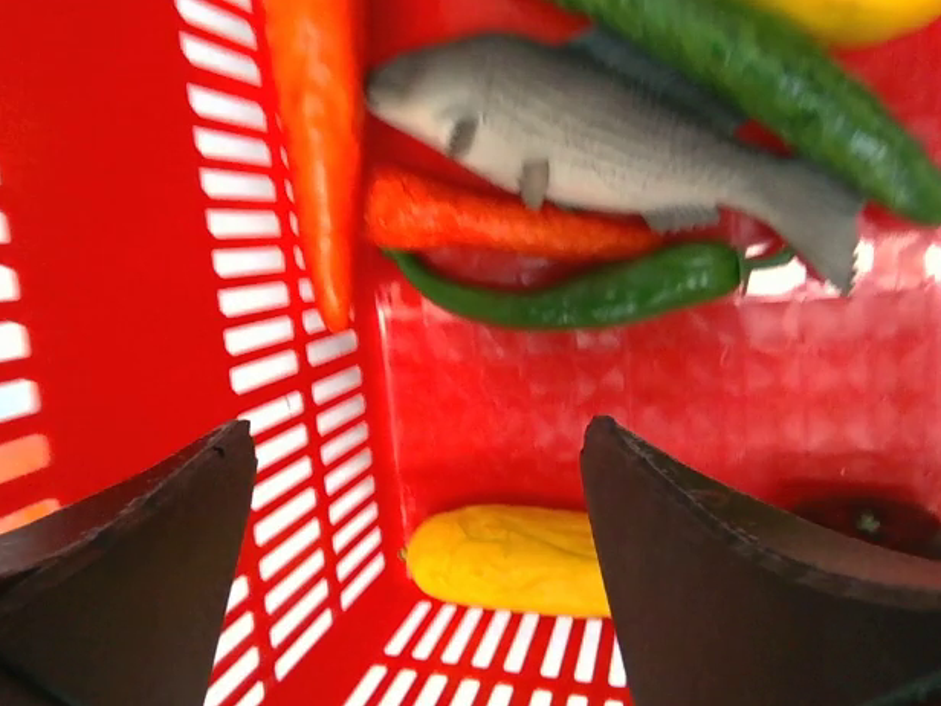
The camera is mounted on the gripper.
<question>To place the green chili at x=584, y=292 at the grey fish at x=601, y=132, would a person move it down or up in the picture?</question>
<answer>up</answer>
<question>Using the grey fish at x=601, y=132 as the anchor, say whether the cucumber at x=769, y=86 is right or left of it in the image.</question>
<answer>right</answer>
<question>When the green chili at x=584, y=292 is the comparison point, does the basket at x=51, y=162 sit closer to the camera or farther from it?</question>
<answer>closer</answer>
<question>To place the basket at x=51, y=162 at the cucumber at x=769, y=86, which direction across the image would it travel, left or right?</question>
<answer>right</answer>
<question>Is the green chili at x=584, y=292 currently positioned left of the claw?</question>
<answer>No</answer>
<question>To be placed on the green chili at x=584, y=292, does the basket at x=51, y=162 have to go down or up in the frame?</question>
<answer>down</answer>
